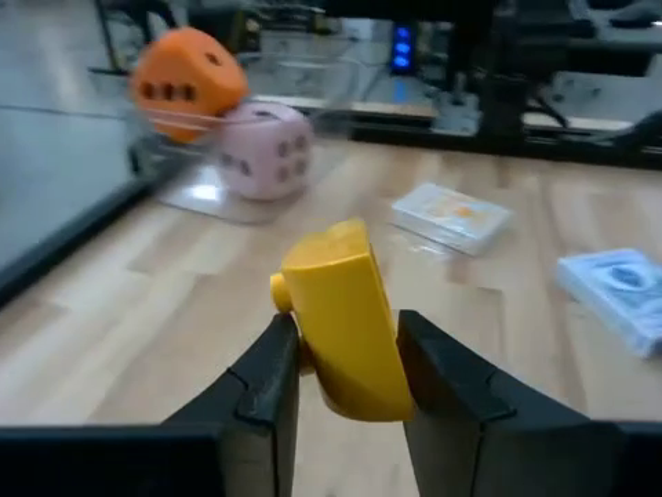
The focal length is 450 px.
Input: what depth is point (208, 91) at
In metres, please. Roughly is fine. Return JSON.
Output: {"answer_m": 0.41}
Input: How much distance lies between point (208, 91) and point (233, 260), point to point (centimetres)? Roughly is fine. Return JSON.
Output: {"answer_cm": 16}
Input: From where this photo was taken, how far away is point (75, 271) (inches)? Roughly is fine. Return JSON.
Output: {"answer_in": 14}
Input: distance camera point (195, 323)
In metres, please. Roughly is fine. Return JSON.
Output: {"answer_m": 0.32}
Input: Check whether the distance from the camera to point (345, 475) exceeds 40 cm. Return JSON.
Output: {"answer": false}
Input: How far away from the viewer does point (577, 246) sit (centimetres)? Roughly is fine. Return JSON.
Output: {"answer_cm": 40}
